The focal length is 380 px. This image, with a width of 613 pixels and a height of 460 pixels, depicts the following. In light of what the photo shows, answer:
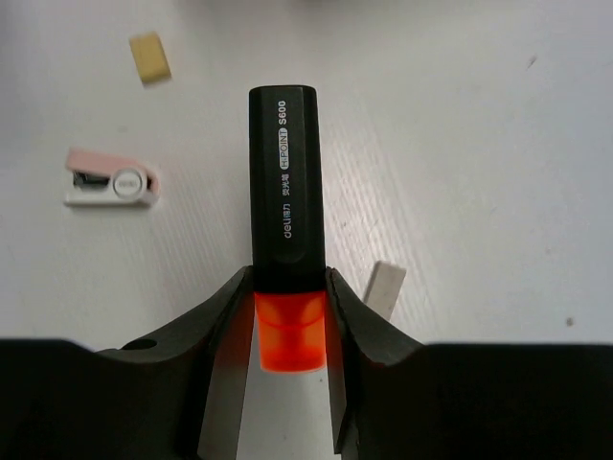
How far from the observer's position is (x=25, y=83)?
0.29 meters

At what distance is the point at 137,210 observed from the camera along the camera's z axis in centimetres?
28.6

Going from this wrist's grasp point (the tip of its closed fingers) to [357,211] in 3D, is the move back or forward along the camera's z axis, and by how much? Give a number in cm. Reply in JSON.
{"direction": "forward", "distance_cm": 13.9}

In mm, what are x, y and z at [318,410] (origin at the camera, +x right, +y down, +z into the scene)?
(9, 130, 278)

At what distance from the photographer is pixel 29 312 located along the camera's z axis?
0.28 metres

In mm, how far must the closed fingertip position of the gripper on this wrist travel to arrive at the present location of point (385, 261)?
151

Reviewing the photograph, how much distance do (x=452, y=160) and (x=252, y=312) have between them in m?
0.23

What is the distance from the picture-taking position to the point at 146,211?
28.7cm

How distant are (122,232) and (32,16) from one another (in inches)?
7.48

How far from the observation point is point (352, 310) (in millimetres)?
100

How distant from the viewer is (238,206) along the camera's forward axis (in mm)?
288

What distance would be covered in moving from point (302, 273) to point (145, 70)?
0.772 ft

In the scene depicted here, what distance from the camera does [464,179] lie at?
0.29 metres

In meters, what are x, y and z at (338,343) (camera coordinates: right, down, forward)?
(0.007, 0.022, 0.077)

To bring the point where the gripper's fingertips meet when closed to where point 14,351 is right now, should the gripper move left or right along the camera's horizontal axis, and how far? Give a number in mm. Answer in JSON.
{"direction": "left", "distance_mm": 20}

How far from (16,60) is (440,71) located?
0.34 m

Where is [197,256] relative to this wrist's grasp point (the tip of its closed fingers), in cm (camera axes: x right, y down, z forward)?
(-7.6, -0.1, 13.6)

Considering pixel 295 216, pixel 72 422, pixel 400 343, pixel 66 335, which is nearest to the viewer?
pixel 72 422

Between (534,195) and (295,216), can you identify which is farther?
(534,195)

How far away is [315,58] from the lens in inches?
11.66

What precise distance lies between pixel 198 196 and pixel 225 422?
225 mm

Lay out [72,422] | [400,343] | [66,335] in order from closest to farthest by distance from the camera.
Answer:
[72,422], [400,343], [66,335]

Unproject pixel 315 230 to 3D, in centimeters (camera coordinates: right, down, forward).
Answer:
(0.3, -0.2, 14.0)

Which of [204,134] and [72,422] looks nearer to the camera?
[72,422]

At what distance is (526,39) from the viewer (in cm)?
29.8

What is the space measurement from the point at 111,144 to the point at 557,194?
35.1cm

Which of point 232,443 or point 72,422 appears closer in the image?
point 72,422
